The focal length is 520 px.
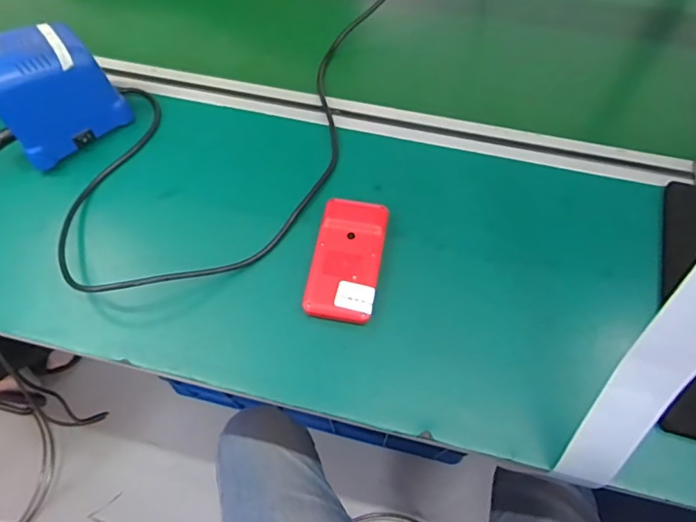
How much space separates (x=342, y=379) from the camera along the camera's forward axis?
0.451 metres

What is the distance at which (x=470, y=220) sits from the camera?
51.7cm

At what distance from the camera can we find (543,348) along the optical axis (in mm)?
483

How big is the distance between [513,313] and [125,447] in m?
0.955

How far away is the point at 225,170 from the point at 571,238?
1.184 feet

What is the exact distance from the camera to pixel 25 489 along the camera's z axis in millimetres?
1086

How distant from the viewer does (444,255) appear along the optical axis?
0.506 m

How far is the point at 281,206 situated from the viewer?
20.78 inches

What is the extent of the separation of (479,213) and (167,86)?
1.264 ft

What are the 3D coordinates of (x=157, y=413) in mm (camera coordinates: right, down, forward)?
(-415, 333, 1123)

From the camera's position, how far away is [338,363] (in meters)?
0.455

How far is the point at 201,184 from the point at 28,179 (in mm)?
186

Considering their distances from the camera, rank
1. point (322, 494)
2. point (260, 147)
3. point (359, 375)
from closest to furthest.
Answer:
point (359, 375) → point (260, 147) → point (322, 494)

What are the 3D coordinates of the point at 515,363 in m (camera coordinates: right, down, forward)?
(0.154, 0.095, 0.475)

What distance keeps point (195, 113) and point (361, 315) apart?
1.011 feet

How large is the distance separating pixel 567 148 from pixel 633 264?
15.0cm

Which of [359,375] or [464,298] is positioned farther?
[464,298]

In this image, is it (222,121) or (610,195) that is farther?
(222,121)

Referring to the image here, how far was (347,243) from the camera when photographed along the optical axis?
1.608 feet

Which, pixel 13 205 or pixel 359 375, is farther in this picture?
pixel 13 205

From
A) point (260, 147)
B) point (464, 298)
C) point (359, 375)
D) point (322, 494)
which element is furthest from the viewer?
point (322, 494)

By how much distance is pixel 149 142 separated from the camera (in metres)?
0.560

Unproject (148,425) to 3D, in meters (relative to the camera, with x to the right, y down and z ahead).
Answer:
(-0.433, 0.358, 1.119)
